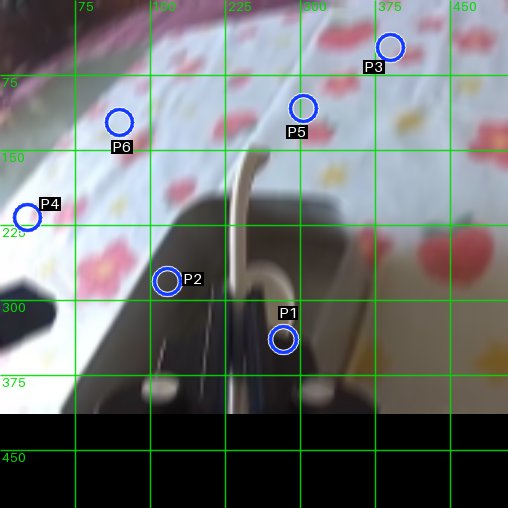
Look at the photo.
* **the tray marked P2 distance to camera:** 287 mm
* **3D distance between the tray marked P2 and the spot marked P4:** 300 mm
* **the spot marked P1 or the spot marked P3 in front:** the spot marked P1
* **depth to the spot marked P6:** 573 mm
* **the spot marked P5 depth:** 432 mm
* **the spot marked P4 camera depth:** 492 mm
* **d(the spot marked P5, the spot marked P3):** 131 mm
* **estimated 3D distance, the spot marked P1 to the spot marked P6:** 527 mm
